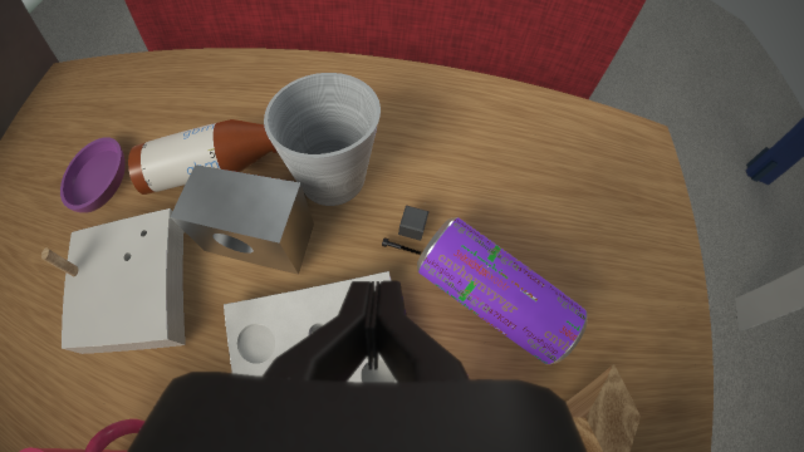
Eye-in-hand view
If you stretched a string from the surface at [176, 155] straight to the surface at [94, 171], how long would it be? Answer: approx. 16.1 centimeters
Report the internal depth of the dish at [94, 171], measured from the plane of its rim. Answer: approx. 1.5 centimeters
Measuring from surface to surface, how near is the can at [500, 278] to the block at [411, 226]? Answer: approx. 1.3 centimeters
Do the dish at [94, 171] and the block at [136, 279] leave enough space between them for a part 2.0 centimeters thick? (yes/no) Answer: yes
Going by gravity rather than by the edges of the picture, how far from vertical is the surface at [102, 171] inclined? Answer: approx. 90°
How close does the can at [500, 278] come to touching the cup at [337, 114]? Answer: approx. 7.7 centimeters
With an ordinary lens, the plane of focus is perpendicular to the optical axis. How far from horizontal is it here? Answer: approx. 26°
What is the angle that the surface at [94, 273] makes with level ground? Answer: approx. 0°
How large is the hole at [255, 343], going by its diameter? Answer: approx. 3.1 centimeters
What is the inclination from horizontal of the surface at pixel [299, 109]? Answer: approx. 81°
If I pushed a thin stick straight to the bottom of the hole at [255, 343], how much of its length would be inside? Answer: approx. 0.5 centimeters
